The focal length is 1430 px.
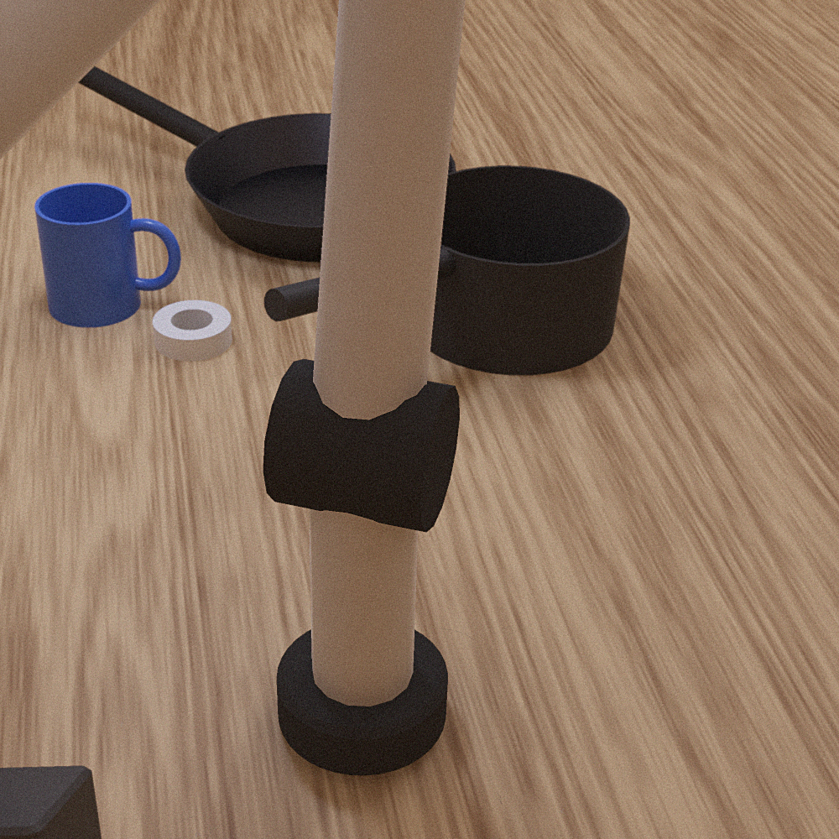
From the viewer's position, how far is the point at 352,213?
24.21 inches

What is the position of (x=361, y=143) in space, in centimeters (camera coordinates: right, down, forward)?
(-2.5, -11.7, 60.3)

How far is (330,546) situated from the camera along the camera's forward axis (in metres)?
0.687

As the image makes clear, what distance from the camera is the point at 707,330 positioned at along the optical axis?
113.6 cm

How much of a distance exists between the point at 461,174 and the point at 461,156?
25.9 centimetres

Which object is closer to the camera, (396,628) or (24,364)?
(396,628)

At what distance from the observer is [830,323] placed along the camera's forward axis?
1150mm

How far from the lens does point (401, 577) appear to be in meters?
0.703

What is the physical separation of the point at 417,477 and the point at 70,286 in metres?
0.541

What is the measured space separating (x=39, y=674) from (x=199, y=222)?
1.841ft

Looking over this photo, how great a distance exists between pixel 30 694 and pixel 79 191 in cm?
47.1

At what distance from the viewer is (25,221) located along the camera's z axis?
1.258 metres

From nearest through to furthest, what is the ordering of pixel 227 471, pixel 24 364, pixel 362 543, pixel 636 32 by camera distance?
pixel 362 543
pixel 227 471
pixel 24 364
pixel 636 32

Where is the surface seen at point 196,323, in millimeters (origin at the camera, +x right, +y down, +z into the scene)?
(-174, -75, 1110)

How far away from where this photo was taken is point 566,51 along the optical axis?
1.646 meters

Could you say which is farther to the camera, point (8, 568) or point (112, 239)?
point (112, 239)

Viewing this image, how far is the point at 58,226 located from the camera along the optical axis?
3.493 feet
